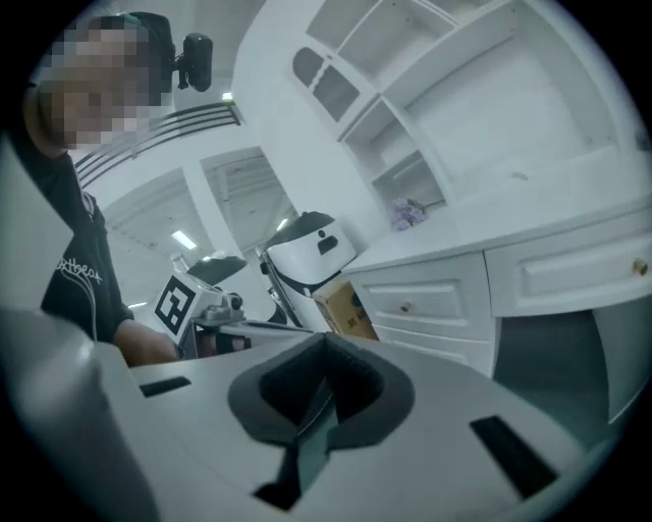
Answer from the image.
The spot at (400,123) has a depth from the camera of 57 cm.
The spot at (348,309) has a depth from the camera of 62 cm.
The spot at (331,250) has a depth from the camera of 98 cm.
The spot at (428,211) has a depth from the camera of 55 cm.
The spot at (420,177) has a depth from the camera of 66 cm.
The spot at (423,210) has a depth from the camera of 53 cm.
